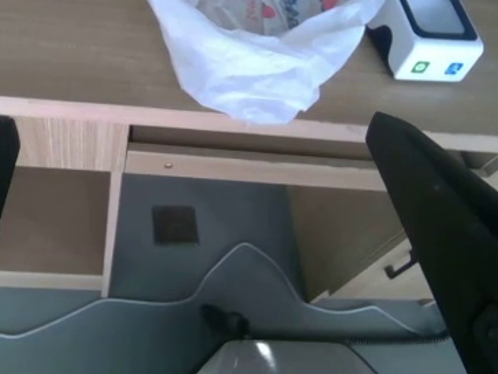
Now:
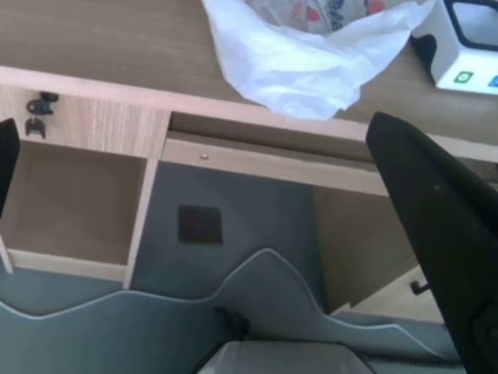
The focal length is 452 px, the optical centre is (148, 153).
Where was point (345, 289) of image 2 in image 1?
[323, 278]
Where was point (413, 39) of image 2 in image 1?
[369, 30]
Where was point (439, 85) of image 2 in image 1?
[398, 76]
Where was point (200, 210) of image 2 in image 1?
[174, 209]
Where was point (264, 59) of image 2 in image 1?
[220, 66]
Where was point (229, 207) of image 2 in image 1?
[202, 204]
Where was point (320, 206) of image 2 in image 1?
[293, 195]
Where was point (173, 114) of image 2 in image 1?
[131, 127]
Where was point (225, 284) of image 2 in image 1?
[204, 283]
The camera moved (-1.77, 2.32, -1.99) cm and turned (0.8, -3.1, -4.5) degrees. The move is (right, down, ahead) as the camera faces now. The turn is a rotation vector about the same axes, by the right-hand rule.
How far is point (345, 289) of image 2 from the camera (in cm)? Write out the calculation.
Same point in image 1: (323, 278)
Lens distortion: small
With the camera's turn undone = (323, 278) rotated by (-0.8, 3.1, 4.5) degrees = (342, 302)
Shift in y = 302 - 289 = 13 px
Pixels from centre = 302 - 153 = 149 px
Depth = (focal length * move down - pixels from centre * move ahead) / shift = (452 * 2.32 - 149 * (-1.99)) / 13 = (1048.64 - (-296.51)) / 13 = 1345.15 / 13 = 103.5 cm
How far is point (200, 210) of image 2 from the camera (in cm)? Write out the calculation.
Same point in image 1: (174, 209)
Lens distortion: small
With the camera's turn undone = (174, 209) rotated by (-0.8, 3.1, 4.5) degrees = (194, 219)
Shift in y = 219 - 210 = 9 px, too small to triangulate
Depth by eye: about 121.0 cm
